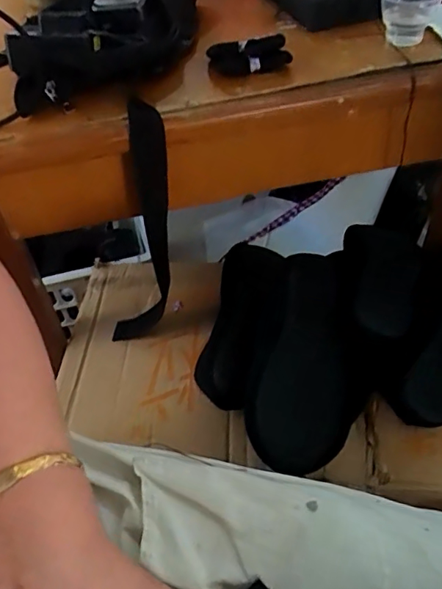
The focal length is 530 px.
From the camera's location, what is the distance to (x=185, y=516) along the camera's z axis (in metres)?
0.34

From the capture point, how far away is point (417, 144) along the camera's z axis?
565mm

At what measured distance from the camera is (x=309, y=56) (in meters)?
0.49

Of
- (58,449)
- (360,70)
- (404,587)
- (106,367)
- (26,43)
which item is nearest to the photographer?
(58,449)

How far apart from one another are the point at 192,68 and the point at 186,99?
74mm

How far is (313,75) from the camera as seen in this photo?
0.48 metres

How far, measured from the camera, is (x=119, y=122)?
455 millimetres

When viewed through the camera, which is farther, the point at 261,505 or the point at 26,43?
the point at 26,43

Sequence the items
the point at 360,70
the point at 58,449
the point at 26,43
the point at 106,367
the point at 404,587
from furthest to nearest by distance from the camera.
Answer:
the point at 106,367 → the point at 360,70 → the point at 26,43 → the point at 404,587 → the point at 58,449

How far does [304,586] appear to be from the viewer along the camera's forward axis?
0.994ft

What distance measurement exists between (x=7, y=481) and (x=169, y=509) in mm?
124

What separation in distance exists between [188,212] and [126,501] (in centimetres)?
90.2

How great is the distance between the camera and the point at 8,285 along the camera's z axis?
0.33 metres

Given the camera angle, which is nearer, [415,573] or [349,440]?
[415,573]

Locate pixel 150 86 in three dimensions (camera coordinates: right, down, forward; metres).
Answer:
(-0.065, -0.190, 0.479)

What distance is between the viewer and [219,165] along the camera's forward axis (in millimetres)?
513

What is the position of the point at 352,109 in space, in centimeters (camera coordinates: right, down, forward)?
(12.4, -17.4, 49.6)

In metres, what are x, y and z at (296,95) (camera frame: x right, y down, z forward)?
(0.069, -0.182, 0.481)

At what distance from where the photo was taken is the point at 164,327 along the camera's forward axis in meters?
0.66

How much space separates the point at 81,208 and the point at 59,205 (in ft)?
0.07

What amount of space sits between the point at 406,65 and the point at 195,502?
1.399 feet

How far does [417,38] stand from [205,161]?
9.78 inches

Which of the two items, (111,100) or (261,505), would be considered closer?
(261,505)
